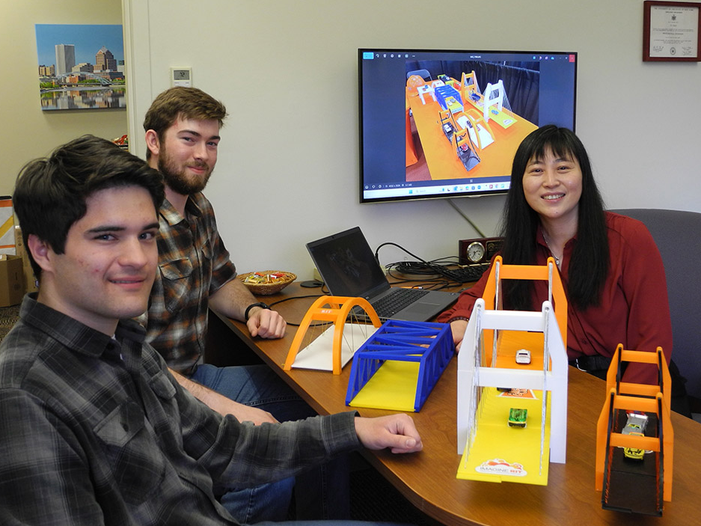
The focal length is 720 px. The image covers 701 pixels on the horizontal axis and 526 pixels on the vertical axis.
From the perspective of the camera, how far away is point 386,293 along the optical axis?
2.47m

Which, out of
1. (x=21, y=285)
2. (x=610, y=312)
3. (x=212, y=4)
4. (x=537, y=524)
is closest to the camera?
(x=537, y=524)

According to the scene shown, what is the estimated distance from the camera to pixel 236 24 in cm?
257

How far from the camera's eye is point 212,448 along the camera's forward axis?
4.43 feet

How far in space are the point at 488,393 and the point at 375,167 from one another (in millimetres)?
1478

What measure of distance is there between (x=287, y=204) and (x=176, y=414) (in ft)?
5.08

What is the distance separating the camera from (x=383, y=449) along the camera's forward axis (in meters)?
1.31

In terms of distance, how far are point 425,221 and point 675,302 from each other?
111 cm

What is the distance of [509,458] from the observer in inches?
45.7

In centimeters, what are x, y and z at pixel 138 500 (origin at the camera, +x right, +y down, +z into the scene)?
(-32, 36, 108)

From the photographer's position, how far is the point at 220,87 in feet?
8.45

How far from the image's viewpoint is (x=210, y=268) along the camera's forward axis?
7.28 ft

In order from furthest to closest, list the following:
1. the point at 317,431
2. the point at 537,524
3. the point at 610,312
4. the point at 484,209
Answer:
the point at 484,209 > the point at 610,312 > the point at 317,431 > the point at 537,524

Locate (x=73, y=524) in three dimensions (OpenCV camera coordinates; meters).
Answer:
(-0.35, 0.33, 0.92)

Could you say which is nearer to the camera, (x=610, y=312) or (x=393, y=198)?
(x=610, y=312)

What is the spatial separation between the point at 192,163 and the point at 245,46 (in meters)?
0.70

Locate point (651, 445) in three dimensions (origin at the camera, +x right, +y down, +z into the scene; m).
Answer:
(0.46, 0.28, 1.10)

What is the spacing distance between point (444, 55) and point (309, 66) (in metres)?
0.52

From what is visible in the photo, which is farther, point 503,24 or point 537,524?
point 503,24

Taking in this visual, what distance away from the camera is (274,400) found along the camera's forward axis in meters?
2.14

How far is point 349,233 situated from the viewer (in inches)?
98.8

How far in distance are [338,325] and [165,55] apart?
1307 mm

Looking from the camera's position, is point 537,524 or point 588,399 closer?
point 537,524
